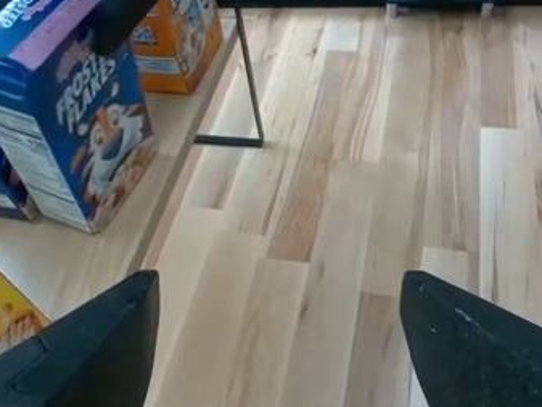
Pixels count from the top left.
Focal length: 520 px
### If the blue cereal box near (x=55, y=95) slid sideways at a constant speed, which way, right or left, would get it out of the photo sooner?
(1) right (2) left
2

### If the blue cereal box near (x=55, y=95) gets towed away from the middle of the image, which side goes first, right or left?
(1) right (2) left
2

